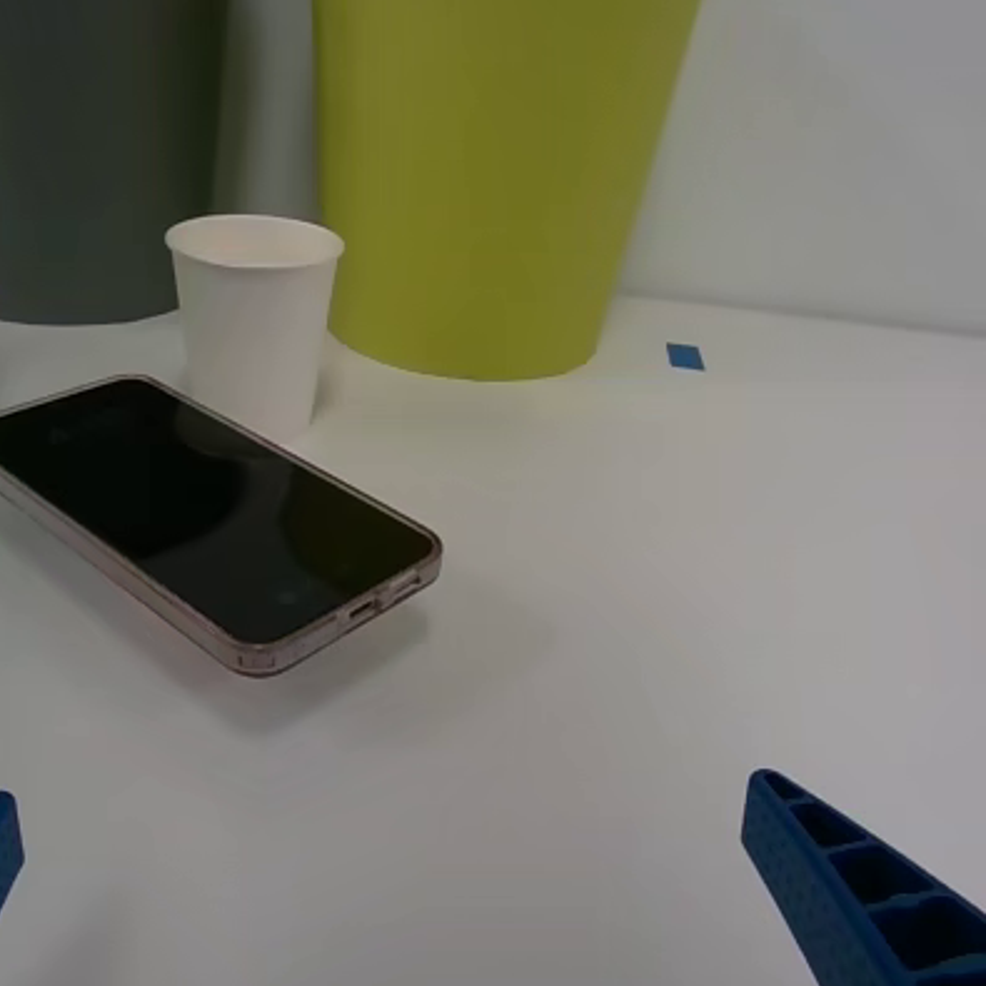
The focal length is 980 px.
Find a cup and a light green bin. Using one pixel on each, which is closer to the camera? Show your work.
Cup: pixel (253, 313), depth ≈ 38.3 cm
Light green bin: pixel (502, 101), depth ≈ 42.6 cm
Comparison: 38.3 < 42.6
Answer: cup
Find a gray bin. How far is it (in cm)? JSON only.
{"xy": [63, 51], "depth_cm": 44.6}
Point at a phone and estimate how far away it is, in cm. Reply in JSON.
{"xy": [198, 510], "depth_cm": 30.1}
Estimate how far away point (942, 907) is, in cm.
11.0
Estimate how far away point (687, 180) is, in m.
0.61
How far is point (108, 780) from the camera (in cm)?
25.6
